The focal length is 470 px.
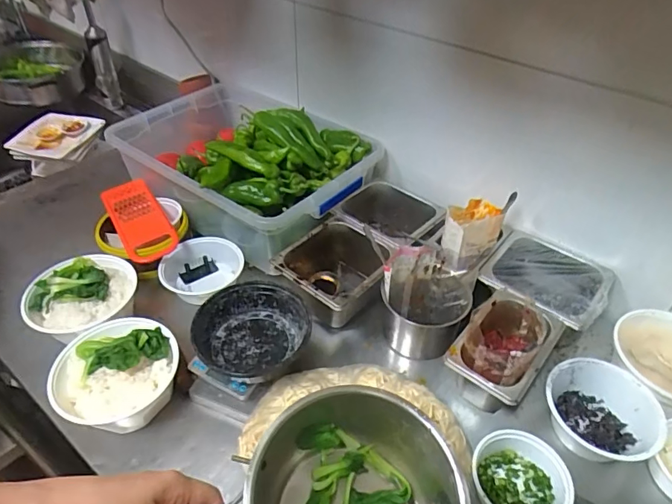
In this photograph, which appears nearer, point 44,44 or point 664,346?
point 664,346

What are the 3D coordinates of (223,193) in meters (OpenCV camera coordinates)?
(-0.201, -0.105, 0.841)

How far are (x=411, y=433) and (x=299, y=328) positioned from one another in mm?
299

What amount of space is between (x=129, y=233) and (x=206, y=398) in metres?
0.392

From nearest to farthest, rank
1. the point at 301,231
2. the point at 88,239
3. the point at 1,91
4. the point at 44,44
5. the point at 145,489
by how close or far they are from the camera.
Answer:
the point at 145,489
the point at 301,231
the point at 88,239
the point at 1,91
the point at 44,44

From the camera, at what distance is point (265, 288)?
0.745 m

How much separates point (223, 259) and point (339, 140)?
35.0cm

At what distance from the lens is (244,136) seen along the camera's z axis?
97.6 cm

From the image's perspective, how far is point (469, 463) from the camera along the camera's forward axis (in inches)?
23.38

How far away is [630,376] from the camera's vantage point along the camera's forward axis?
670mm

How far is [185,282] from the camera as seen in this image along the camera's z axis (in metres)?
0.889

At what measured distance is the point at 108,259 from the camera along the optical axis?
0.825m

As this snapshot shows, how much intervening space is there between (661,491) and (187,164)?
0.917 meters

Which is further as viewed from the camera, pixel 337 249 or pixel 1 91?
pixel 1 91

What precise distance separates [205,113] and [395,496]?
41.82 inches

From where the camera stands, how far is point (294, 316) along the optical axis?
72.8cm

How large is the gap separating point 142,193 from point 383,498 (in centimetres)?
74.7

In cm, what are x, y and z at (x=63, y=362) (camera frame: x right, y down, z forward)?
(-39.0, 15.7, 67.1)

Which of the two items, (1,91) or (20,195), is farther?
(1,91)

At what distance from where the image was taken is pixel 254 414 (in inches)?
25.16

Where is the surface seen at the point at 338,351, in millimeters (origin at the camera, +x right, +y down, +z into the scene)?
(4, 171, 806)

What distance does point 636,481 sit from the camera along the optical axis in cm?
63.2

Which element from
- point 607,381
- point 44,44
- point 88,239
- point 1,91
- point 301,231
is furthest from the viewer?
point 44,44
